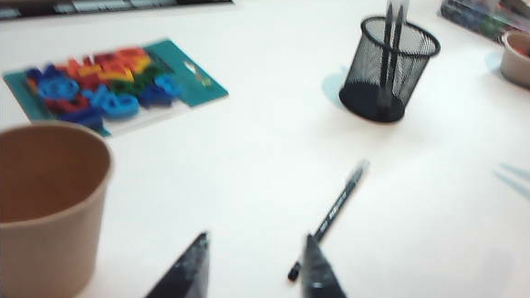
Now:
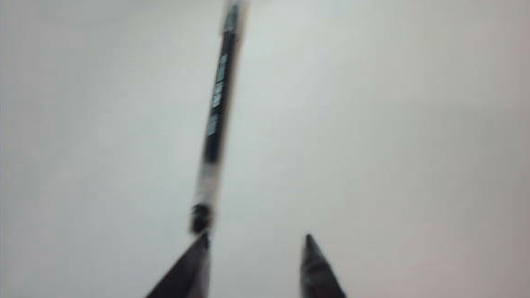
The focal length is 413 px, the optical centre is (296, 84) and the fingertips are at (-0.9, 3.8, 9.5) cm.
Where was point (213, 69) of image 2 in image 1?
[336, 197]
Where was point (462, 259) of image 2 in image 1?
out of view
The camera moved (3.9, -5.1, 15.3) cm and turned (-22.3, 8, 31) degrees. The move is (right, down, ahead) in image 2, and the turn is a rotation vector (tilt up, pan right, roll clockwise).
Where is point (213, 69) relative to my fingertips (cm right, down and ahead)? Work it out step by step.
Match in image 1: (336, 197)
Lens distortion: small
Corrected for the turn = (336, 197) rotated by (22.3, -8, -31) degrees = (289, 20)
Parallax in x = 289 - 213 = 76 px
Pixels from centre = 289 - 296 = -7 px
Depth = (focal length × move right - pixels from centre × move ahead) / parallax = (413 × 3.9 - (-7) × 15.3) / 76 = (1610.7 - (-107.1)) / 76 = 1717.8 / 76 = 22.6 cm
Right of the camera = (x - centre x) × depth / focal length = (213 - 296) × 22.6 / 413 = -4.5 cm
Down from the camera = (y - centre y) × depth / focal length = (69 - 84) × 22.6 / 413 = -0.8 cm
From the fingertips = (right, down, depth) - fingertips = (-4.5, -0.8, 22.6) - (-0.9, 3.8, 9.5) = (-3.6, -4.6, 13.1) cm
Is that point where the fingertips would close? no
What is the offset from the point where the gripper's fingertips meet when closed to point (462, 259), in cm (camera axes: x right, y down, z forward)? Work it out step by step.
Match in image 1: out of view, so can't triangulate
Depth ≈ 16.6 cm
Right of the camera = (x - centre x) × depth / focal length = (462 - 296) × 16.6 / 413 = 6.7 cm
Down from the camera = (y - centre y) × depth / focal length = (259 - 84) × 16.6 / 413 = 7.0 cm
From the fingertips = (right, down, depth) - fingertips = (6.7, 7.0, 16.6) - (-0.9, 3.8, 9.5) = (7.6, 3.2, 7.1) cm
Is that point where the fingertips would close? no
